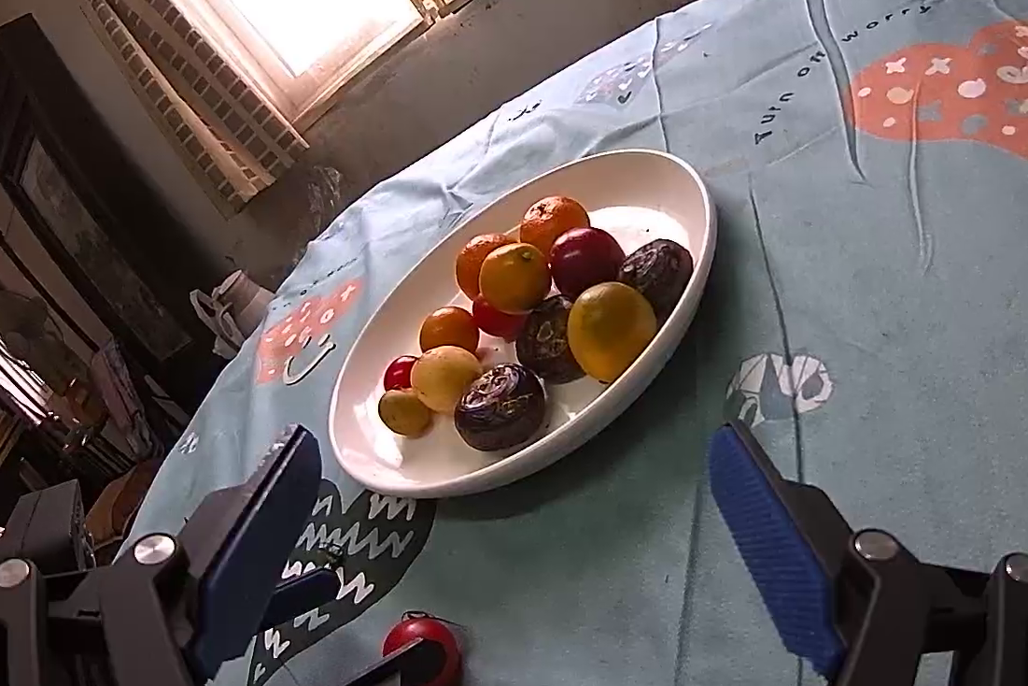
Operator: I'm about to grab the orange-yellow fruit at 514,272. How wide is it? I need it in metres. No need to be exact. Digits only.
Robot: 0.04
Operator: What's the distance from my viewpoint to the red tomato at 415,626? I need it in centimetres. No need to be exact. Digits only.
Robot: 19
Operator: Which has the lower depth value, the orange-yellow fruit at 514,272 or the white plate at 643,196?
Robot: orange-yellow fruit
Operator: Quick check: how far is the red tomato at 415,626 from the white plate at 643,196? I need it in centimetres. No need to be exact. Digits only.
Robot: 27
